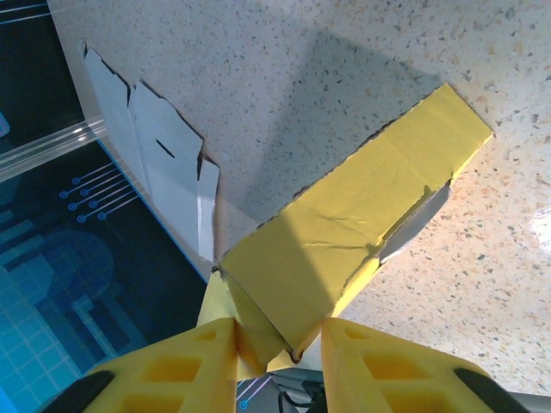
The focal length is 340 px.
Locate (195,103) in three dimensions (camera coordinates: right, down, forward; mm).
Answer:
(-82, -107, 337)

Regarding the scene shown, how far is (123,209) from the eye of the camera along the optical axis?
2.667 ft

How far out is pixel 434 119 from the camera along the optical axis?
13.7 cm

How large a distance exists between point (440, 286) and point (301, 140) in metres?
0.136

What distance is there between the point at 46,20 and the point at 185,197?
0.423m

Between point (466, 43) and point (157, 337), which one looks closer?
point (466, 43)

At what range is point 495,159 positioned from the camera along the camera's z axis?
0.494 feet

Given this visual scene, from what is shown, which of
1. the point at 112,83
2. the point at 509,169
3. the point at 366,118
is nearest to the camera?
the point at 509,169

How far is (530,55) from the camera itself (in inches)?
4.81

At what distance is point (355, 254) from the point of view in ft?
0.339

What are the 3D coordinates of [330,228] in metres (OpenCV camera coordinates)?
(0.016, 0.006, 0.104)

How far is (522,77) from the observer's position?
0.128m

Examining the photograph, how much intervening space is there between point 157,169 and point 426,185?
43.0 cm

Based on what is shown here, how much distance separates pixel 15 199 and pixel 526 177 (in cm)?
91.9

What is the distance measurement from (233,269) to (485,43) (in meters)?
0.130

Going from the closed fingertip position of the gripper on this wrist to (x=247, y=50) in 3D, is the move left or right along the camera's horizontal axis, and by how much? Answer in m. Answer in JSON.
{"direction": "left", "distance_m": 0.022}

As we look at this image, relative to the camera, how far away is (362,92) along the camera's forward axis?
0.185 meters

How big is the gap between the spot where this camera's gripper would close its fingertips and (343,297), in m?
0.021

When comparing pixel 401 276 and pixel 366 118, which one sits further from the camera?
pixel 401 276

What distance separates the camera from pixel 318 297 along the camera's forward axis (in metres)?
0.094

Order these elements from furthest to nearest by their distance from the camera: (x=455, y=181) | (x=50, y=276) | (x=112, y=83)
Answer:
(x=50, y=276) > (x=112, y=83) > (x=455, y=181)

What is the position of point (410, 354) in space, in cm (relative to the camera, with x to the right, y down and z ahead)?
(2.8, 3.0, 7.0)

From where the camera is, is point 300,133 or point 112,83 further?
point 112,83

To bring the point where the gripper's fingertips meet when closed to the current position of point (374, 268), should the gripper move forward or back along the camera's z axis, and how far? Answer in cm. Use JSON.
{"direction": "forward", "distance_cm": 1.9}

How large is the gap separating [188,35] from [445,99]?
0.222 meters

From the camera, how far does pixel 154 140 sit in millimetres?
432

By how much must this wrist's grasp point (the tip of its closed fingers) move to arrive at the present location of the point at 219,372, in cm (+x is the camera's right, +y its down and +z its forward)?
(-1.2, -0.3, -2.8)
